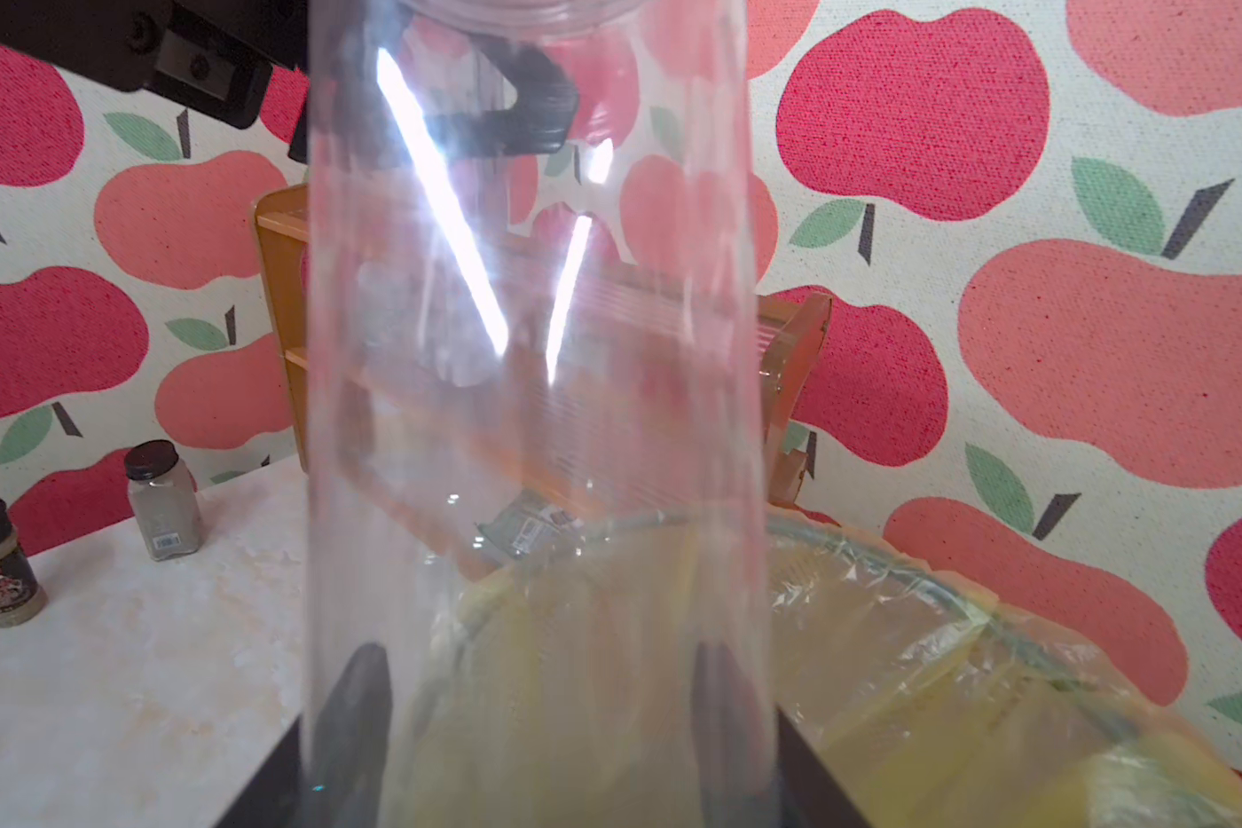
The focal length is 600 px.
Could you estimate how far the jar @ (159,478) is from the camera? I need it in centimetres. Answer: Roughly 55.7 centimetres
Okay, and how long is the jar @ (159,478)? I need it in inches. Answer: Roughly 4.4 inches
